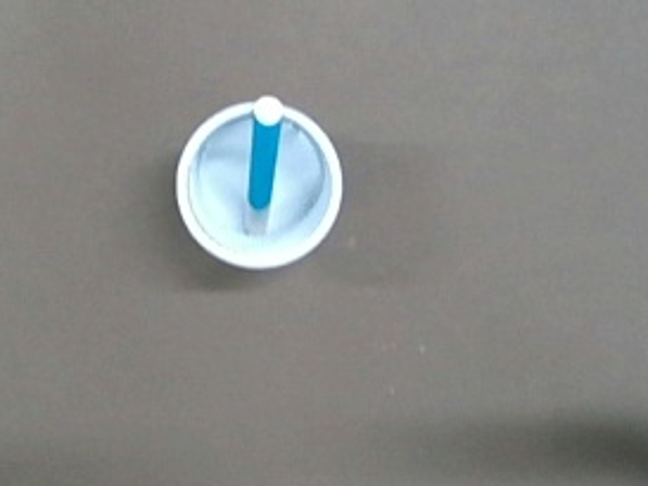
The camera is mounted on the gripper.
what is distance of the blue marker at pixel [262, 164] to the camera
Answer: Around 50.4 centimeters.
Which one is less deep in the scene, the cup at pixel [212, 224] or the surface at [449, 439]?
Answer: The cup at pixel [212, 224] is nearer the lens.
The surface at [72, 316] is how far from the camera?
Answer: Its depth is about 59.8 centimeters.
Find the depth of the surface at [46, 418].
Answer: It's roughly 60.6 centimeters from the lens.
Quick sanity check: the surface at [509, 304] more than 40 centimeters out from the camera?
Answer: yes
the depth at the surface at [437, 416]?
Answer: Maybe 63.2 centimeters.
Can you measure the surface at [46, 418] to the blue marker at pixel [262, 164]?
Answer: I get 24.5 centimeters.
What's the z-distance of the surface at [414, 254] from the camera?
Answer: Estimated at 61.7 centimeters.
